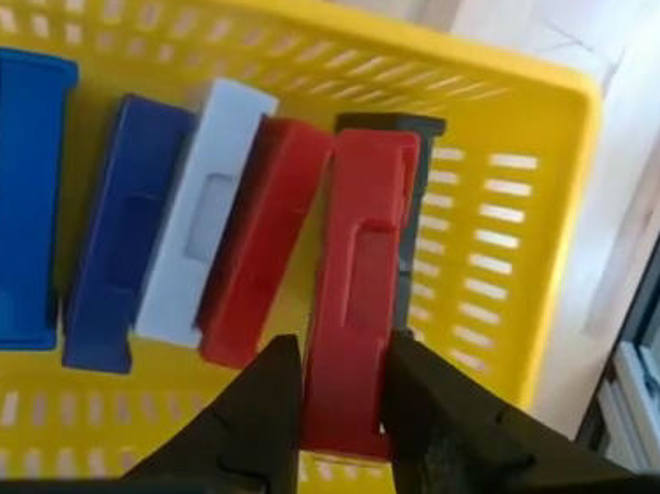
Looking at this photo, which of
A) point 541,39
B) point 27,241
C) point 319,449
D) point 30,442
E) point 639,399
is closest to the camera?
point 319,449

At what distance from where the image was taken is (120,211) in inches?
4.81

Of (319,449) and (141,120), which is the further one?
(141,120)

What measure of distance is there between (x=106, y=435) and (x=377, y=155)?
10.8 centimetres

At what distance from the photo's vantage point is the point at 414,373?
86 millimetres

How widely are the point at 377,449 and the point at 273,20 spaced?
0.265ft

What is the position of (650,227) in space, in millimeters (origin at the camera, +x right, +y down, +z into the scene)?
(130, -8, 240)

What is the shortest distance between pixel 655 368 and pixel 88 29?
249 mm

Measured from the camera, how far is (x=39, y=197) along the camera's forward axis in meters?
0.113

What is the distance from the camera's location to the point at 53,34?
12.8cm

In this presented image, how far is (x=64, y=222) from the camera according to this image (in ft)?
0.479

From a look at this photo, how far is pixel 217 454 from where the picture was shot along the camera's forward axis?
61mm

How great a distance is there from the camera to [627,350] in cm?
24.4

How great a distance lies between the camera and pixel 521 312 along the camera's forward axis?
15.0 centimetres

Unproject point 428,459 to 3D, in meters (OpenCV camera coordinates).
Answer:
(0.013, 0.028, 0.076)

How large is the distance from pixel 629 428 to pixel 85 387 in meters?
0.205

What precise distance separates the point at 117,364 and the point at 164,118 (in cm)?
5.8

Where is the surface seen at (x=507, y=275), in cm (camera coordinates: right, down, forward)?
(4.7, 0.8, 15.5)

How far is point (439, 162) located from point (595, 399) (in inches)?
5.49

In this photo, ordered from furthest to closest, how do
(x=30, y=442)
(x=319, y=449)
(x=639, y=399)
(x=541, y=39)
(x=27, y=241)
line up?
(x=639, y=399), (x=541, y=39), (x=30, y=442), (x=27, y=241), (x=319, y=449)

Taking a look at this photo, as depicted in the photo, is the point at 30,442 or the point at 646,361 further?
the point at 646,361

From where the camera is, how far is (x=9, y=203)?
11.1 centimetres

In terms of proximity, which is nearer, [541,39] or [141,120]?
[141,120]
